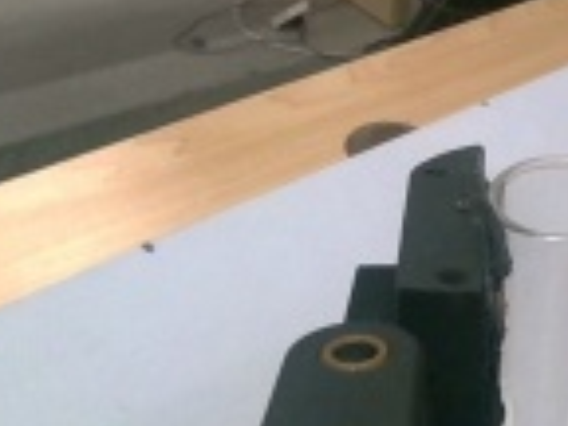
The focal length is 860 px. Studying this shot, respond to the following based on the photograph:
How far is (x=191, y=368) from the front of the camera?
0.322m

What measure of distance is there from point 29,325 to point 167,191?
0.116 m

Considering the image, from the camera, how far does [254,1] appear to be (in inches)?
81.09

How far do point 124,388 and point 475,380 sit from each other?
0.253m

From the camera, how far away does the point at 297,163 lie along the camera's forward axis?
45.5cm

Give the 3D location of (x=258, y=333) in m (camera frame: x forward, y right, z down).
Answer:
(0.334, -0.008, 0.046)

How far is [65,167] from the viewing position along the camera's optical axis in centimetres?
45.3

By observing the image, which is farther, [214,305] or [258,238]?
[258,238]

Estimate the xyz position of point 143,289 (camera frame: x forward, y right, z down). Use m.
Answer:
(0.355, -0.053, 0.030)

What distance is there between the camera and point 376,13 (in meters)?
1.944

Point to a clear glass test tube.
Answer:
(554, 329)

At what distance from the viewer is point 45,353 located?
331 mm

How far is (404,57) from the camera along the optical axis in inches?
21.31

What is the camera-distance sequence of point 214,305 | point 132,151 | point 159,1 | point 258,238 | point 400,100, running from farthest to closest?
point 159,1, point 400,100, point 132,151, point 258,238, point 214,305

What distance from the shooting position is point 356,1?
2000 mm

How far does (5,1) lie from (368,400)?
83.89 inches

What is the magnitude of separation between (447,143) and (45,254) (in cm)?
19.4

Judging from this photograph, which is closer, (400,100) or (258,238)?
(258,238)
